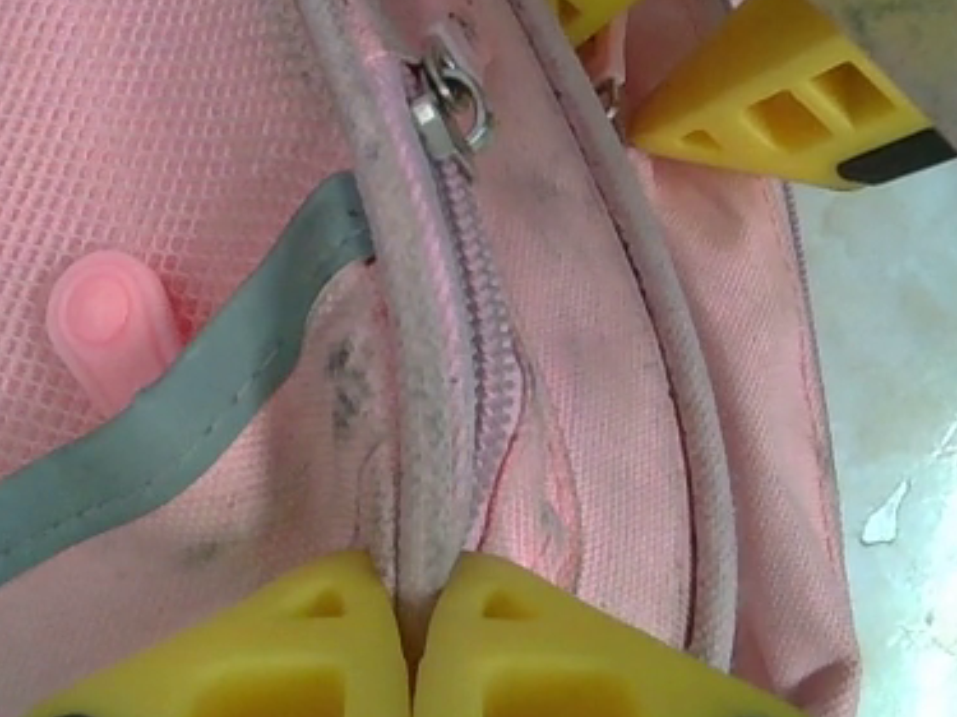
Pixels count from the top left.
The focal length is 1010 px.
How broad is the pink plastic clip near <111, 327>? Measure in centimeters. Around 1.4 centimeters across.
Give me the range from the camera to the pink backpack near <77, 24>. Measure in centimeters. The pink backpack near <77, 24> sits about 11.8 centimeters away.
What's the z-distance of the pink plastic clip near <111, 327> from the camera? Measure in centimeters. 11.1 centimeters or so.
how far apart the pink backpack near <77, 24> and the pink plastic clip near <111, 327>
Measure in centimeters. Estimated: 3.6 centimeters.
